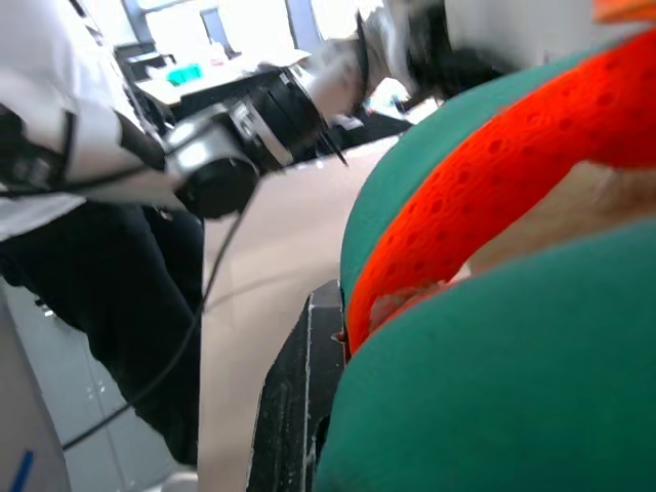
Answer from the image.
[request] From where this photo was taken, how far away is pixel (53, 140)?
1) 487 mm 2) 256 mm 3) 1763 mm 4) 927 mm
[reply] 2) 256 mm
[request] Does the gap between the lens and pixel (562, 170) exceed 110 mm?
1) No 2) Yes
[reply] 1) No
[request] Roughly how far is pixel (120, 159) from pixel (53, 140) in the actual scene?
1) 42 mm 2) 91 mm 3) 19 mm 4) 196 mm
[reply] 1) 42 mm
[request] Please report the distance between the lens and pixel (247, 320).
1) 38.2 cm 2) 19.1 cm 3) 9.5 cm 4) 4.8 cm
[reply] 1) 38.2 cm
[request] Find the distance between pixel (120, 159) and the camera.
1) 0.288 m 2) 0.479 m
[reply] 1) 0.288 m
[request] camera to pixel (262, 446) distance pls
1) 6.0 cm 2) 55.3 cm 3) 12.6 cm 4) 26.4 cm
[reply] 1) 6.0 cm
